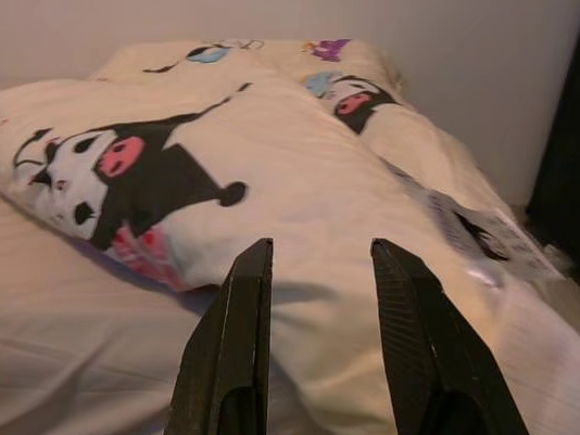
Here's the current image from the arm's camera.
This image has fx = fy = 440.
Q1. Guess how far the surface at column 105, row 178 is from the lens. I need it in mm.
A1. Roughly 324 mm.

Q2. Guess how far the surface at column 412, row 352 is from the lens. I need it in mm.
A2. 83 mm, roughly.

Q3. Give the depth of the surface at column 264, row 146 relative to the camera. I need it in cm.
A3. The camera is 27.9 cm from the surface at column 264, row 146.

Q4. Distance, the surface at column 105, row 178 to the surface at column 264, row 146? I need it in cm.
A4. Roughly 13.0 cm in a straight line.

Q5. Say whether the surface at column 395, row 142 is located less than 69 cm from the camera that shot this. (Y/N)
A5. Y

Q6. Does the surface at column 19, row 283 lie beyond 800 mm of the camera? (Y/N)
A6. N

